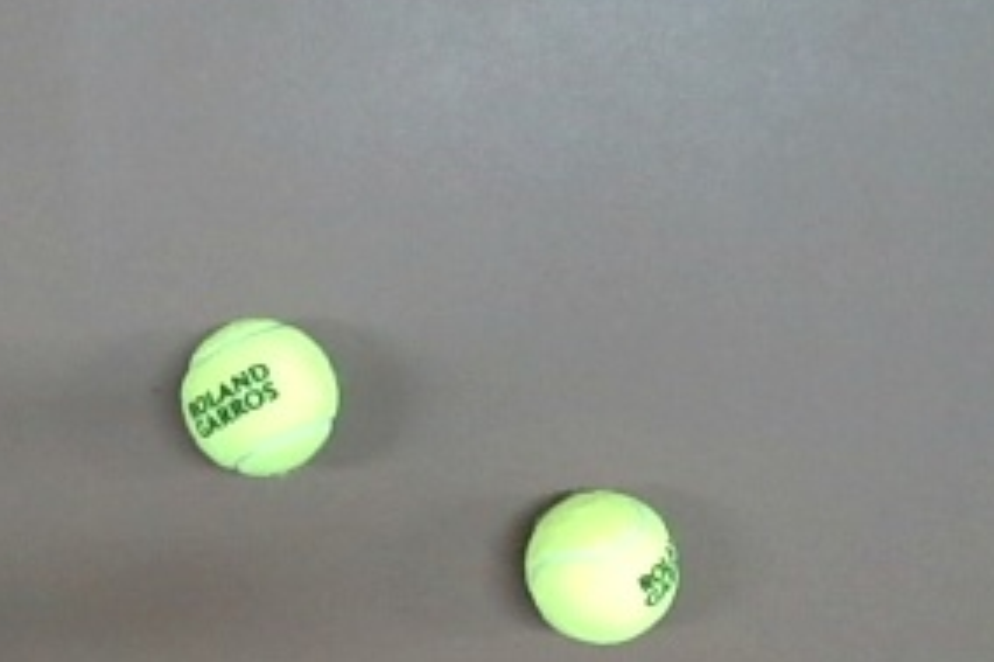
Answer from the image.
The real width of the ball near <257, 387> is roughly 0.07 m.
